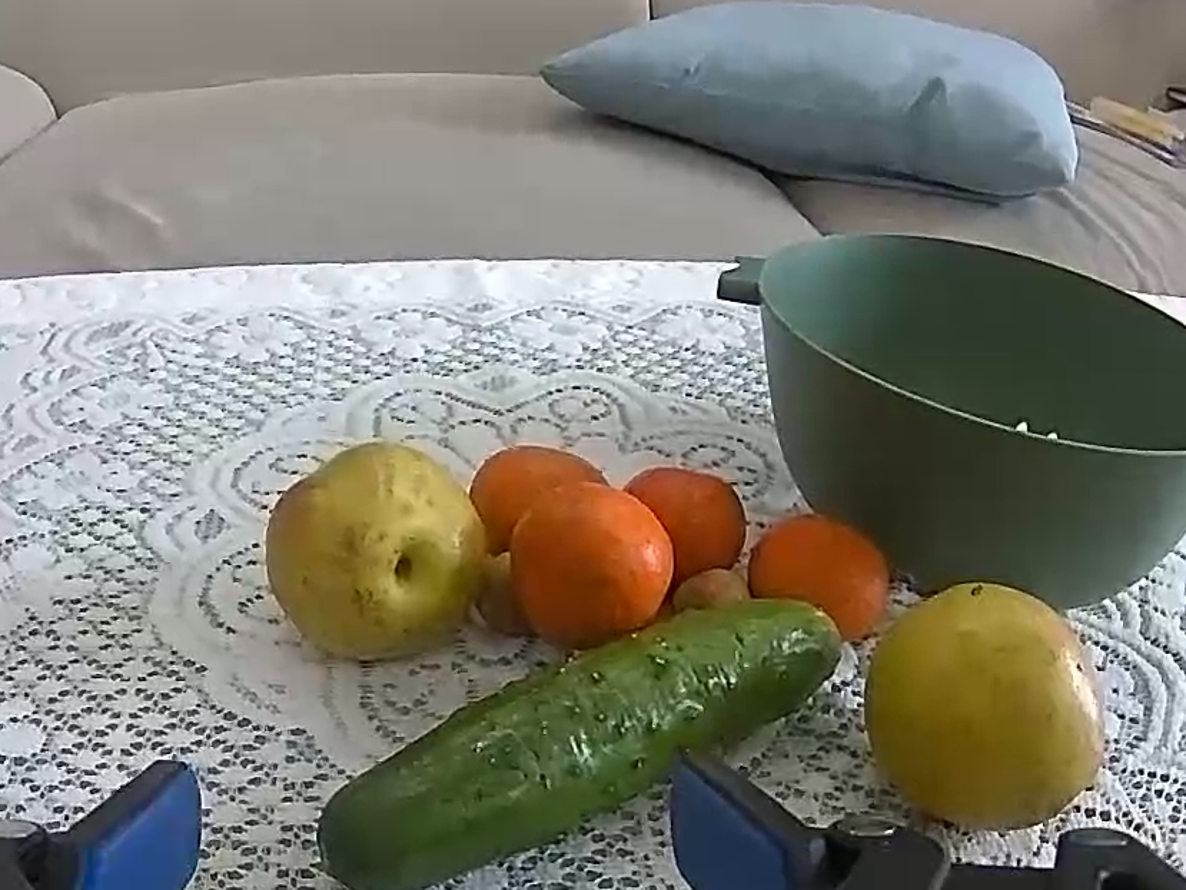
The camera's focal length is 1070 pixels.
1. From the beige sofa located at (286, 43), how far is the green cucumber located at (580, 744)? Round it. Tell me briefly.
Somewhere around 46in.
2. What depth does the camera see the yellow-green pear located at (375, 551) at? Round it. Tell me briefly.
Approximately 11in.
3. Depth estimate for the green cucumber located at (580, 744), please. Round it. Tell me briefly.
Roughly 10in from the viewpoint.
